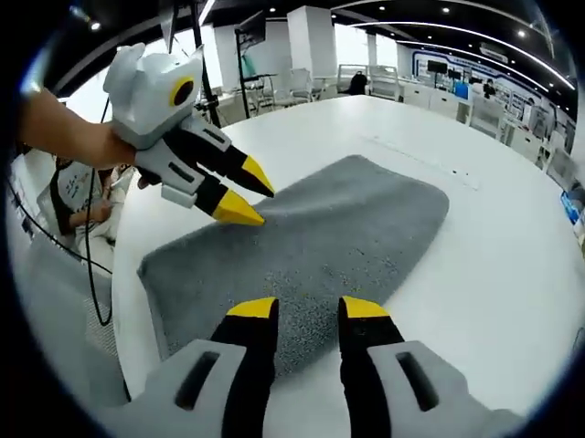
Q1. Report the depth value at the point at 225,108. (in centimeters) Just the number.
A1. 181.8

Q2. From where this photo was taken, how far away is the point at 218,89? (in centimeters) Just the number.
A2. 230.9

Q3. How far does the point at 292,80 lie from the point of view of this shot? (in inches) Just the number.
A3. 114.6

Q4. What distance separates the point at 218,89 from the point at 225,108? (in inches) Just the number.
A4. 37.4

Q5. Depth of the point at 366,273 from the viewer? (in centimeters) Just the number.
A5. 14.7

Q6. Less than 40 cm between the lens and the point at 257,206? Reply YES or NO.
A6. YES

